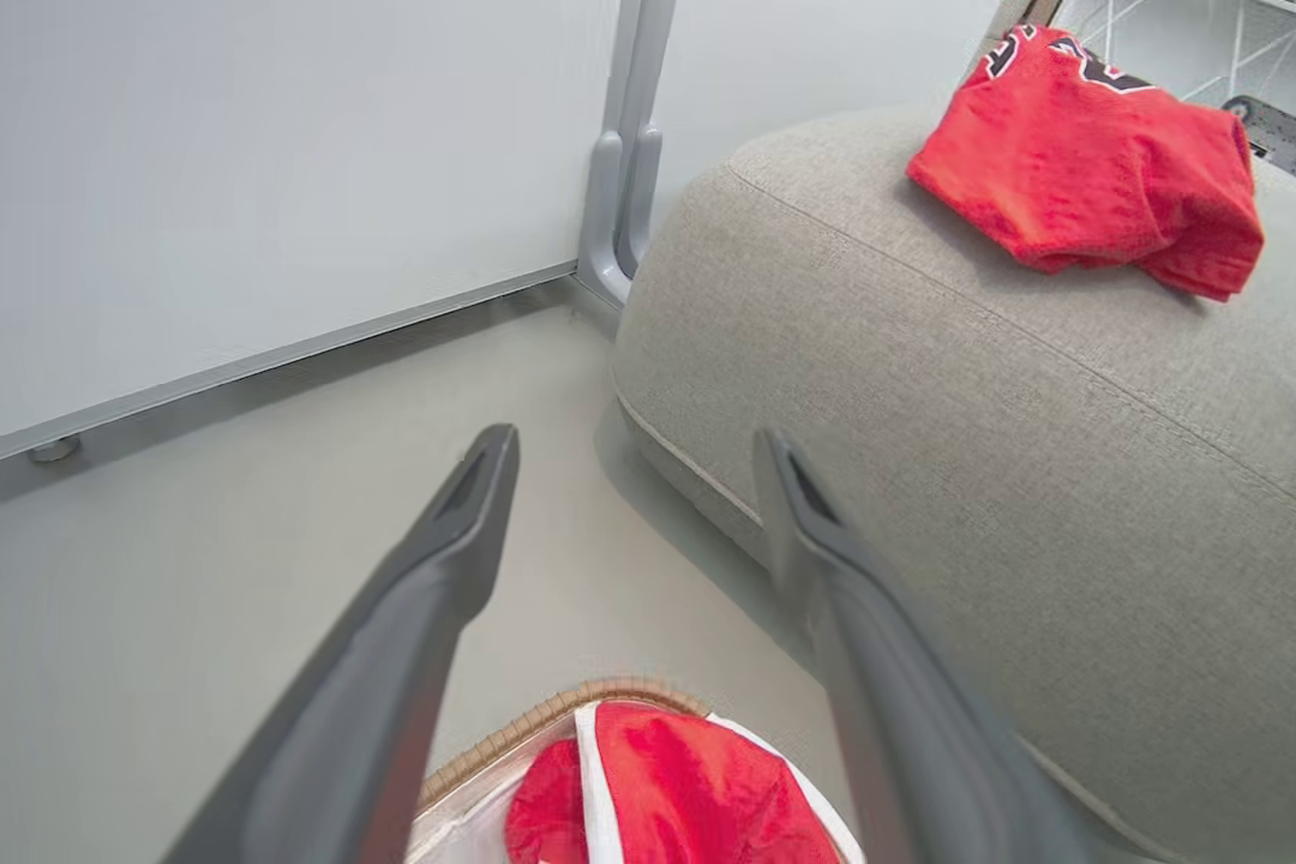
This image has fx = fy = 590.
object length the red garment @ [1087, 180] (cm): 17.8
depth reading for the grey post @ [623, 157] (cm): 68.1
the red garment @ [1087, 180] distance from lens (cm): 29.5
